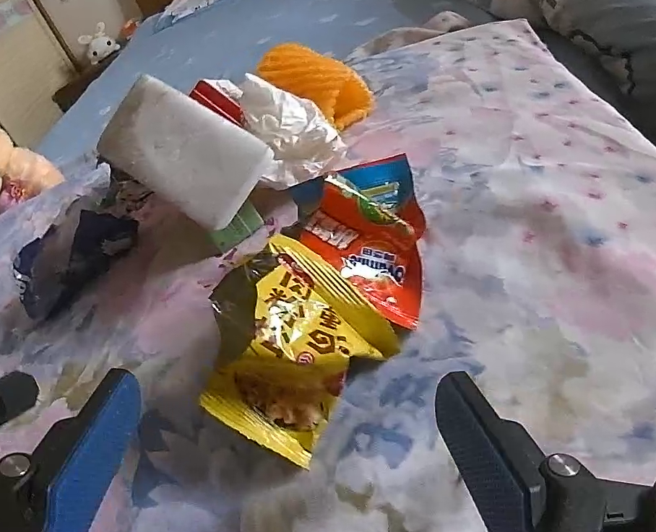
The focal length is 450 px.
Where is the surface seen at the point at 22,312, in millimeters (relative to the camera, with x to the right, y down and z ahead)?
(-249, 41, 303)

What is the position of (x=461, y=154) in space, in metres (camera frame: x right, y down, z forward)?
(0.078, -0.064, 0.244)

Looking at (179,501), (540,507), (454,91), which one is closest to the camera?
(540,507)

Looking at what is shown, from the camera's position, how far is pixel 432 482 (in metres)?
0.13

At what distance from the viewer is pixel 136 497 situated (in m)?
0.16

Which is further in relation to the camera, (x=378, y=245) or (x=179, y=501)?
(x=378, y=245)

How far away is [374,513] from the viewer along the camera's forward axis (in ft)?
0.42

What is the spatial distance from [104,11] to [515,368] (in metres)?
2.64

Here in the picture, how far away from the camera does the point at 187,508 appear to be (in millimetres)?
149

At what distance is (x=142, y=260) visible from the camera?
28.7 cm

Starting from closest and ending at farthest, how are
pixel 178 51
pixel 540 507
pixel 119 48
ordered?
pixel 540 507, pixel 178 51, pixel 119 48

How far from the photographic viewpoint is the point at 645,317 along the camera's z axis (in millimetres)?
137

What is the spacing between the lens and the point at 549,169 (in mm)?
208

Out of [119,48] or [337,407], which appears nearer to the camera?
[337,407]

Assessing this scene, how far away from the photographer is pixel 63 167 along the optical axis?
68.5 centimetres

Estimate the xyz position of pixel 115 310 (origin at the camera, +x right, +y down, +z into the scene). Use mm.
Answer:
(-133, 29, 258)

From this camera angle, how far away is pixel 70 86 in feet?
6.43

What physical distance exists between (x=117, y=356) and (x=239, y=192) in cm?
11.7

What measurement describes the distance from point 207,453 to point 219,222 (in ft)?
0.35

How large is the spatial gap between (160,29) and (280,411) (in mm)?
1916

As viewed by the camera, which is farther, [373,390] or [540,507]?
[373,390]

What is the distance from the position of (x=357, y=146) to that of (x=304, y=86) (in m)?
0.05

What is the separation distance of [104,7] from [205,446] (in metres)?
2.59
